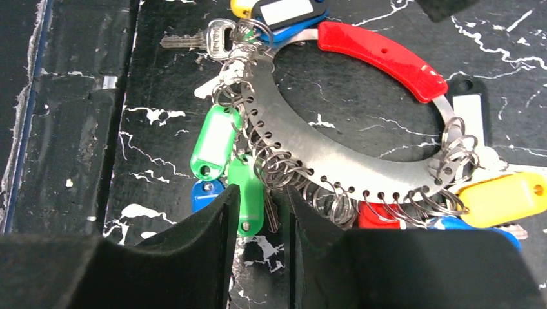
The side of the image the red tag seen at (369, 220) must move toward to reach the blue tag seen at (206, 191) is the left.
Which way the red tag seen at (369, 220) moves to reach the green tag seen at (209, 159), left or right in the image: left.
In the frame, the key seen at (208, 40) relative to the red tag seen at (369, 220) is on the left.
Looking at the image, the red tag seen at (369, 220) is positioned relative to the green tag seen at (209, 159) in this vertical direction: down.
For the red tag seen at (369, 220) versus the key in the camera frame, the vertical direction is down.
